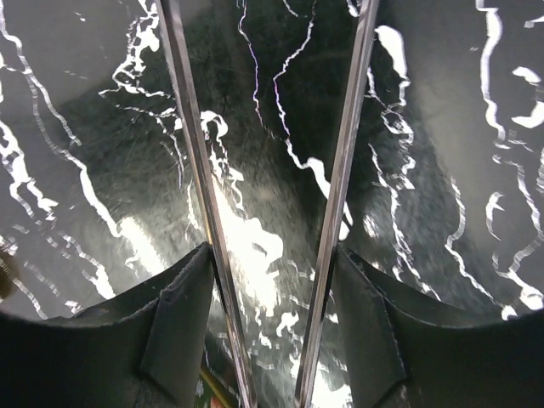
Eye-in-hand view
camera-nearest of the point at [357, 179] and the point at [365, 320]:
The point at [365, 320]
the point at [376, 364] depth from viewpoint:
8.3 centimeters
the point at [24, 43] range from camera:
18.7 centimeters
distance from camera to the point at [16, 109]:
20.2 centimeters
viewer distance to the point at [122, 226]:
22.2 centimeters
